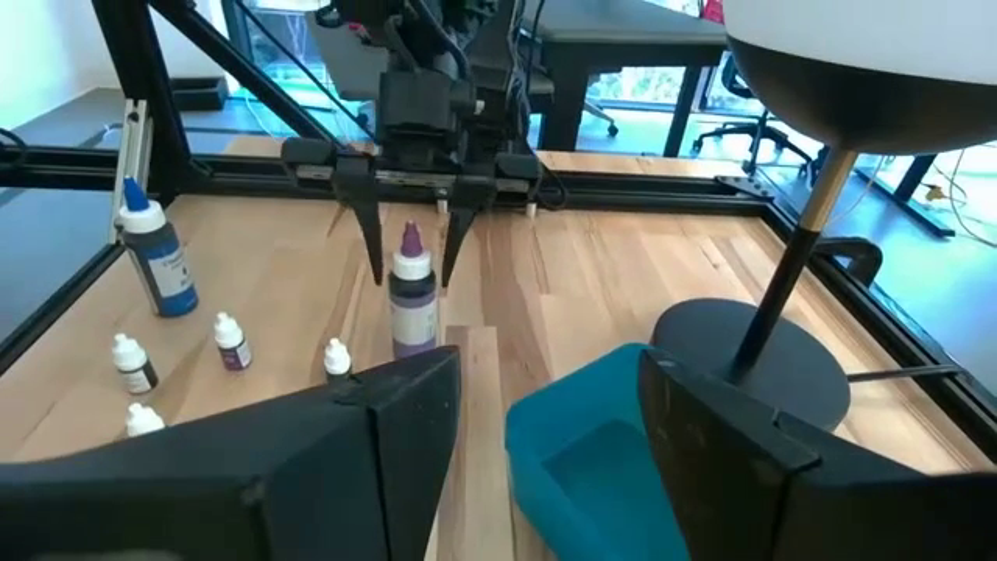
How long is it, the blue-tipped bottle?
0.109 m.
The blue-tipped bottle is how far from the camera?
0.382 m.
